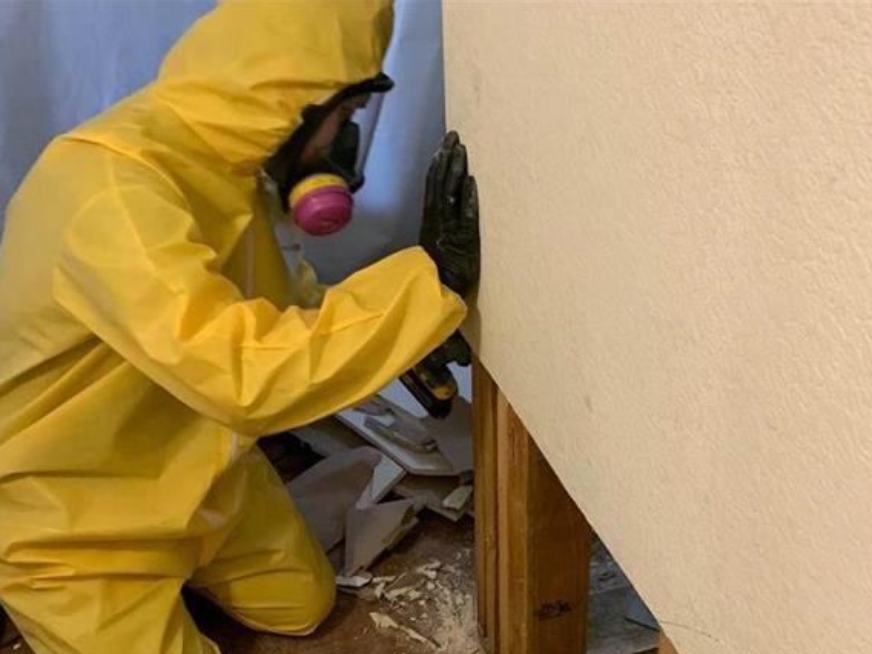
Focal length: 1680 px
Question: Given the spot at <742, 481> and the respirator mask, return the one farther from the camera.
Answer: The respirator mask

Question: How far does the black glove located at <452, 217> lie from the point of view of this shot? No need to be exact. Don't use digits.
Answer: Two hundred centimetres

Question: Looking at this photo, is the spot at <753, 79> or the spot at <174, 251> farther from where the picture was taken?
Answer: The spot at <174, 251>

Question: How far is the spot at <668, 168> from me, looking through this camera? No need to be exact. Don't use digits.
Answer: One hundred fifty centimetres

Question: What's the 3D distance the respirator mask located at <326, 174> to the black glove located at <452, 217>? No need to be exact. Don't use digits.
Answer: Twenty-three centimetres

